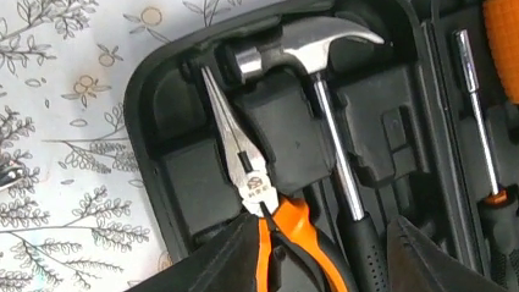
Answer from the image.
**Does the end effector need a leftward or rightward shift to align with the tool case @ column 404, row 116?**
Aligning the TCP with the tool case @ column 404, row 116 requires a shift to the right.

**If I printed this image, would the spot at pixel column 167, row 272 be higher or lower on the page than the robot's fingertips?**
In the image, the spot at pixel column 167, row 272 appears lower than the robot's fingertips.

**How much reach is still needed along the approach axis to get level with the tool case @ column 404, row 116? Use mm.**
The along-axis distance from the fingertips to the tool case @ column 404, row 116 works out to 95mm.

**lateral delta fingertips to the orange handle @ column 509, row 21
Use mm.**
I need to move sideways to line up with the orange handle @ column 509, row 21, and the move is 100mm right.

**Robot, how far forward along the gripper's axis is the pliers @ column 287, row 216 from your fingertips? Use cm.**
To be level with the pliers @ column 287, row 216, the gripper must still advance 4.7cm.

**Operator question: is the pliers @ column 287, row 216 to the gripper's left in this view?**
Yes.

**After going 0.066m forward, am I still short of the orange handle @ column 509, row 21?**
Yes.

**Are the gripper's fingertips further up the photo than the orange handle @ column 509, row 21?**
No.

